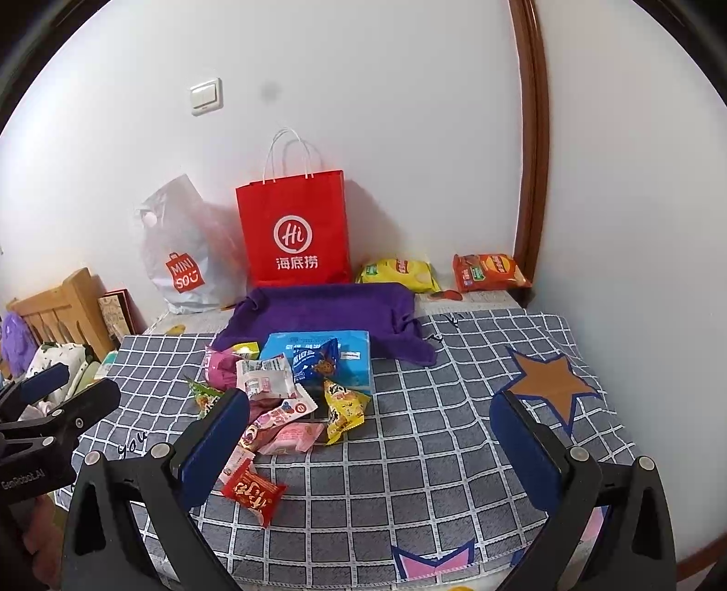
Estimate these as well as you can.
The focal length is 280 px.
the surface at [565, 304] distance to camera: 0.535 m
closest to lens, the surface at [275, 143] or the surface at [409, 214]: The surface at [275, 143]
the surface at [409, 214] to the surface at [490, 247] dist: 0.241 m
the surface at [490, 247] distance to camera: 0.705 m
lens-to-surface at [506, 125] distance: 0.544 m
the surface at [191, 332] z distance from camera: 0.528 m
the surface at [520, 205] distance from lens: 0.644 m
